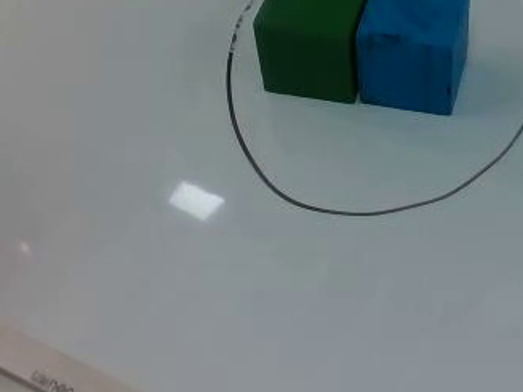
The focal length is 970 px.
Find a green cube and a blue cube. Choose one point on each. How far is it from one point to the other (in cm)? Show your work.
Green cube: pixel (307, 18), depth ≈ 47.9 cm
Blue cube: pixel (415, 23), depth ≈ 47.1 cm
Offset across the image ≈ 5.3 cm
Depth offset = 47.9 - 47.1 = 0.8 cm
Total distance = √(offset across the image² + depth offset²) = √(5.3² + 0.8²) = 5.4 cm
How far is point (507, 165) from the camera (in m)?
0.48
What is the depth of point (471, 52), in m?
0.53
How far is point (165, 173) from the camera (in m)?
0.48
